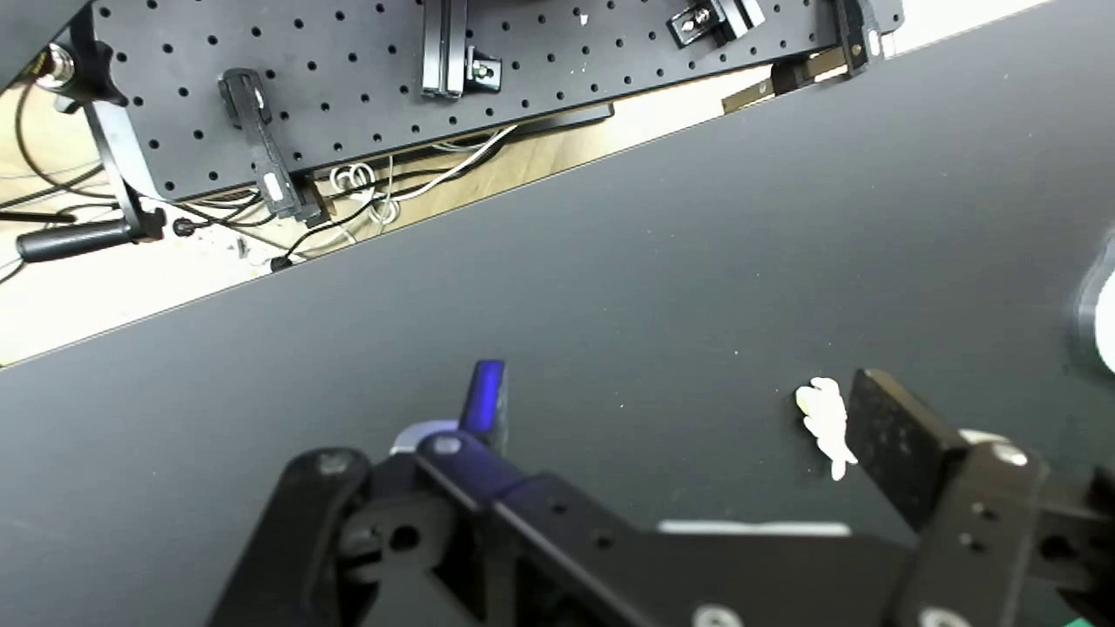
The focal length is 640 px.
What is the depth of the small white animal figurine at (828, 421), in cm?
64.7
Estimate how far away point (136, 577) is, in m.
0.496
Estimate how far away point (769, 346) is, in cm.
60.8
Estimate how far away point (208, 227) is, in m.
1.113
